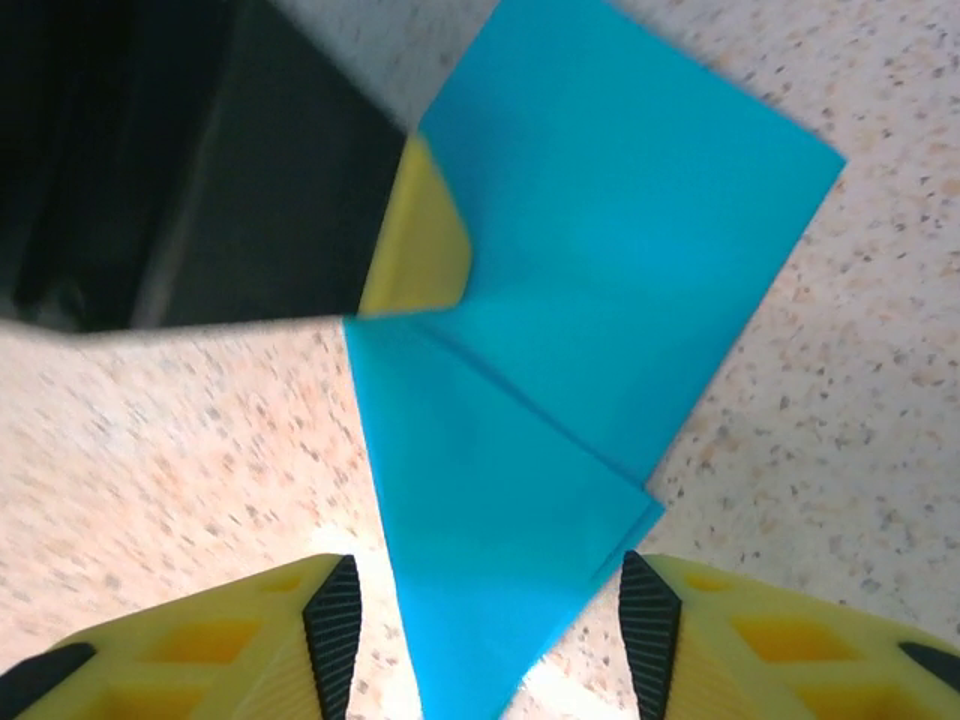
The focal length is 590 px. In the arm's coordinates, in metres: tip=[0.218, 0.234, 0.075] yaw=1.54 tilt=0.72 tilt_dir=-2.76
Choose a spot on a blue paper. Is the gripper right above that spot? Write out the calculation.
Blue paper: at (635, 195)
Where the gripper would land: (574, 542)
Error right in the picture ≈ 0.022 m
Error up in the picture ≈ 0.094 m
Picture right, in the arm's axes = (cos(yaw), sin(yaw)) = (cos(1.54), sin(1.54)) = (0.031, 1.000)
Picture up, in the arm's axes = (-sin(yaw), cos(yaw)) = (-1.000, 0.031)
Move = error right × picture right + error up × picture up = 0.022 × (0.031, 1.000) + 0.094 × (-1.000, 0.031) = (-0.093, 0.025) m
New position = tip + move = (0.218, 0.234) + (-0.093, 0.025) = (0.125, 0.259) m
Distance to move = √((-0.093)² + 0.025²) = 0.096 m
Lined up (within 0.02 m)? 0.096 ≥ 0.02, so no
